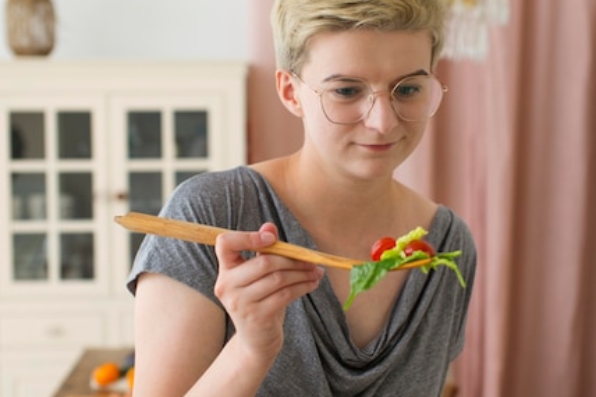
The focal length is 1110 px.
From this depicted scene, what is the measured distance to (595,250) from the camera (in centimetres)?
456

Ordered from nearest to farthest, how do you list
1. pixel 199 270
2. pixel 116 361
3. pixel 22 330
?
pixel 199 270 → pixel 116 361 → pixel 22 330

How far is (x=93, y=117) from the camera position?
13.3ft

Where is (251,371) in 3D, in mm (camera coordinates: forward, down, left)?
(1158, 180, 49)

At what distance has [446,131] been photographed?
4.46m

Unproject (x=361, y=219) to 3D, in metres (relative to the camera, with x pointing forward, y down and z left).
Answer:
(1.49, 0.03, -0.08)

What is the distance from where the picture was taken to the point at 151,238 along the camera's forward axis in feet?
4.30

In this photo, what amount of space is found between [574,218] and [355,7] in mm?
3373

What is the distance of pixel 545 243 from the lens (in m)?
4.51

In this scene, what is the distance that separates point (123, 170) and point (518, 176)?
1.58m

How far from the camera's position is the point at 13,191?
160 inches

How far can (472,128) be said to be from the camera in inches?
175

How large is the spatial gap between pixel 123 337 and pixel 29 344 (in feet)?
1.10

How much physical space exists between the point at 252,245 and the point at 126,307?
3.06m

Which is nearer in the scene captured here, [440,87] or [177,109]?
[440,87]

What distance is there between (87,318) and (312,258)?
3081mm

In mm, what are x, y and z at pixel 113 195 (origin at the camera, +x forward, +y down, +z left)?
(4088, -10, 674)

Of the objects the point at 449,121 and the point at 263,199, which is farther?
the point at 449,121

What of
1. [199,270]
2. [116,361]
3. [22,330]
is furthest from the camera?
[22,330]

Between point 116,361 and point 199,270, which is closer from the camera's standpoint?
point 199,270

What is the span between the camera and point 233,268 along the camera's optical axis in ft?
3.70

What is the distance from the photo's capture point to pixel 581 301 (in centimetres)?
448

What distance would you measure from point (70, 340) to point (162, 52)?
3.87 feet
